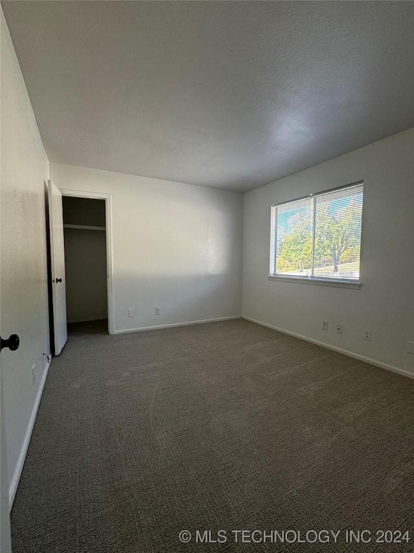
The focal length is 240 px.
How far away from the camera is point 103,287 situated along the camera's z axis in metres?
5.06

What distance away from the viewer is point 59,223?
3242 mm

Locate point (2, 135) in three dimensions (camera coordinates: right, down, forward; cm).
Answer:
(-107, -74, 127)

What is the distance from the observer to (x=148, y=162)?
11.0ft

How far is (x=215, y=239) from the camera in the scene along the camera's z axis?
470 centimetres

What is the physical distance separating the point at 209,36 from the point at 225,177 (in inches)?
99.5

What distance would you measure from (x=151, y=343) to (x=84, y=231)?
2.84 metres

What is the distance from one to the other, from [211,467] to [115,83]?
2697 millimetres

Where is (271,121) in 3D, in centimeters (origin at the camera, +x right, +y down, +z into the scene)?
(61, -147, 231)

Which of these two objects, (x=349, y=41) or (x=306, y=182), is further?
(x=306, y=182)

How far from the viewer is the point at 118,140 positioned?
271 cm

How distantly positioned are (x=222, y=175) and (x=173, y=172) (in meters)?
0.77

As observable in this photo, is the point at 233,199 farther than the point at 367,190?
Yes

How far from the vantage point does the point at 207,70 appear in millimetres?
1699

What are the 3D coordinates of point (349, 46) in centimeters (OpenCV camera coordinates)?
(88, -141, 150)

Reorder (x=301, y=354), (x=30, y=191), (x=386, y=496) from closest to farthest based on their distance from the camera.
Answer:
(x=386, y=496) → (x=30, y=191) → (x=301, y=354)

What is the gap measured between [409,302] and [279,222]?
7.32ft

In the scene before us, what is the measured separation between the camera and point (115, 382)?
2.38 m

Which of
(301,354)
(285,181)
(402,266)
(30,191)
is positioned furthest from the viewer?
(285,181)

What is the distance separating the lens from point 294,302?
385 centimetres

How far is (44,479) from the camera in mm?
1329

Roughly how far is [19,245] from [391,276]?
3.42 m

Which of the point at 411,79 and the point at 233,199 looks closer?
the point at 411,79
